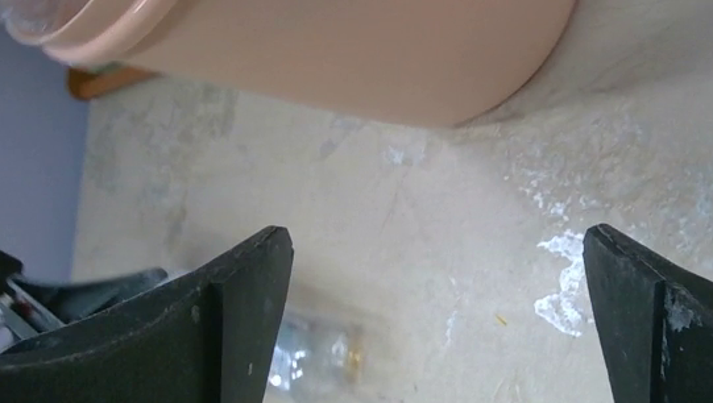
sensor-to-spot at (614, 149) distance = 30.8 cm
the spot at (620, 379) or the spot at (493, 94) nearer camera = the spot at (620, 379)
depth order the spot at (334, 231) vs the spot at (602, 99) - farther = the spot at (334, 231)
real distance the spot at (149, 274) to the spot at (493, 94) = 35.3 cm
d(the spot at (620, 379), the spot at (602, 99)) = 23.9 cm
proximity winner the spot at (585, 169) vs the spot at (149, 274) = the spot at (585, 169)
